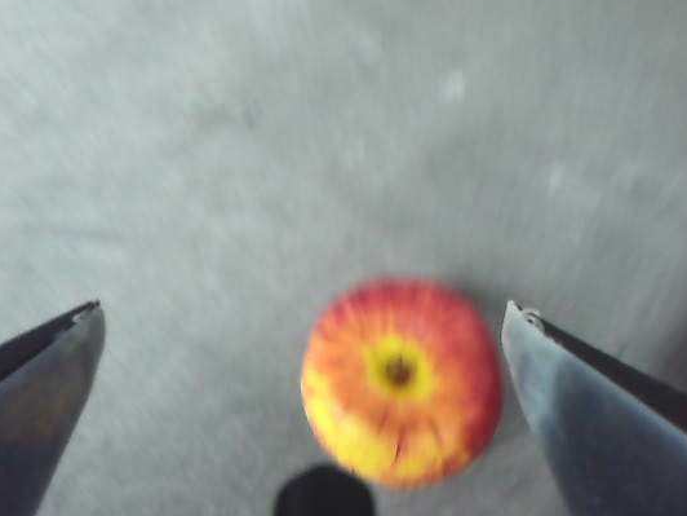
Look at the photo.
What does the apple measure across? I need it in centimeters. 6.5 cm
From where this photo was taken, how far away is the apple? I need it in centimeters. 18.4 cm
